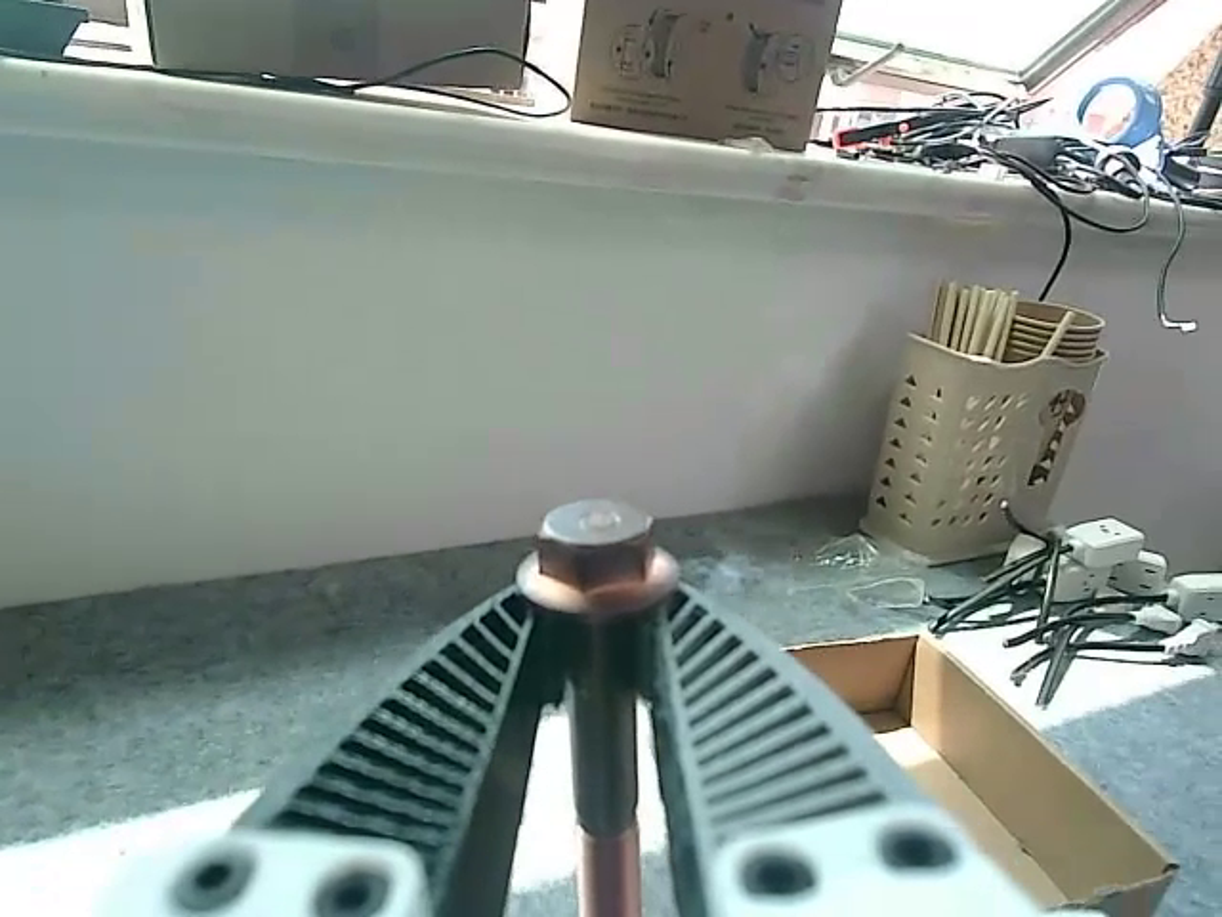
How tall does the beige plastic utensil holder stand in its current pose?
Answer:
In this pose, the height of the beige plastic utensil holder is 14.7 cm.
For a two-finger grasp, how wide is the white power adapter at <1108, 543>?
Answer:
A gripper closing on the white power adapter at <1108, 543> needs an opening of about 3.5 cm.
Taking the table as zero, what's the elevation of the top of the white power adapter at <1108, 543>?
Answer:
The top of the white power adapter at <1108, 543> is 5.1 cm above the table.
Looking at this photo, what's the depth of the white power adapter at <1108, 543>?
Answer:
Relative to the camera, the white power adapter at <1108, 543> sits at a depth of 59.4 cm.
